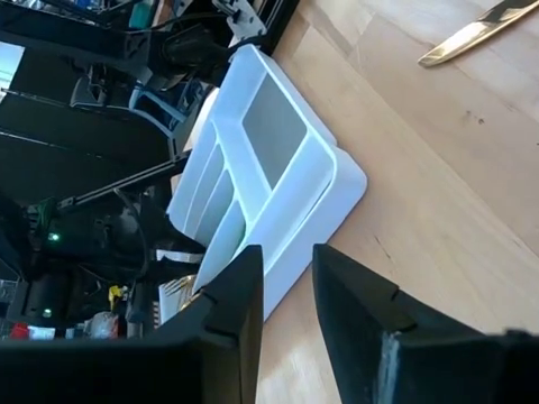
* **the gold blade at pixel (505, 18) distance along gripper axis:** 0.154 m
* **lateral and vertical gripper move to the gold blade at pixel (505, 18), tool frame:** right 0.145 m, then up 0.082 m
